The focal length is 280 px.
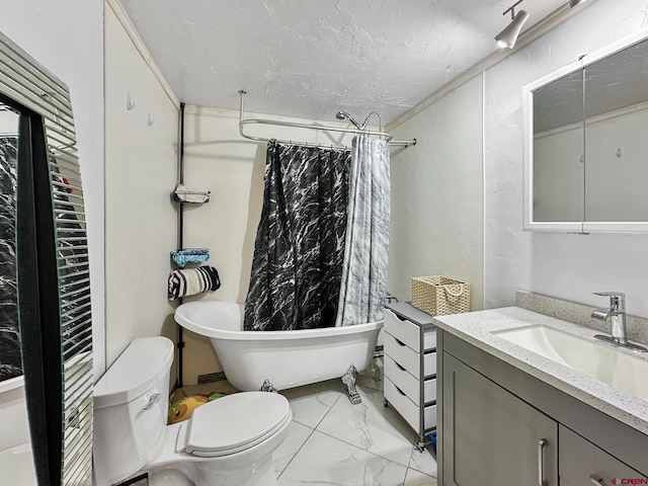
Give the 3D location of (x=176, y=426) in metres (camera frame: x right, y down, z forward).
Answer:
(-0.67, 0.83, 1.29)

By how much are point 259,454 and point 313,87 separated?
7.01ft

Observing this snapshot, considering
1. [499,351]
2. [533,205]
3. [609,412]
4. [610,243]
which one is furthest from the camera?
[533,205]

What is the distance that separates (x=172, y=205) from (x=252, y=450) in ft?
5.77

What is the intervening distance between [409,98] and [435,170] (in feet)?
1.94

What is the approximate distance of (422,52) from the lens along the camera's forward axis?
159cm

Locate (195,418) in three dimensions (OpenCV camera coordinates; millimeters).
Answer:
(-581, 796, 1286)

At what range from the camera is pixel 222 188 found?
95.7 inches

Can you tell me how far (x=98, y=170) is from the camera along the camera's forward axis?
114cm

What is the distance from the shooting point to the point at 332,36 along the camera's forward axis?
1463mm

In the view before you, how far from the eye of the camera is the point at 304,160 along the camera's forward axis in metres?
2.39

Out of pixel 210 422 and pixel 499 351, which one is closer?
pixel 499 351

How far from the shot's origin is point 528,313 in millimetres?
1415

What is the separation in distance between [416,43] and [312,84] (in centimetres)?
72

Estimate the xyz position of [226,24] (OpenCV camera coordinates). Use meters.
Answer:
(-0.47, -1.06, 1.38)

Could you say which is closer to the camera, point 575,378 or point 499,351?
point 575,378

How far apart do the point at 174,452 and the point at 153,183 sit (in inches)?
56.0

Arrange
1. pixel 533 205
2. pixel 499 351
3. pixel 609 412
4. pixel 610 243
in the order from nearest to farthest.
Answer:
1. pixel 609 412
2. pixel 499 351
3. pixel 610 243
4. pixel 533 205

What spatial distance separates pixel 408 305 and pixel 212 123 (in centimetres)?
215

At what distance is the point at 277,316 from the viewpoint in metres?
2.25

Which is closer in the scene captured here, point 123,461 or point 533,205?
point 123,461

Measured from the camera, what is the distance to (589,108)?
117 cm

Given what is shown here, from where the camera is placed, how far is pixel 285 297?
2.26 meters
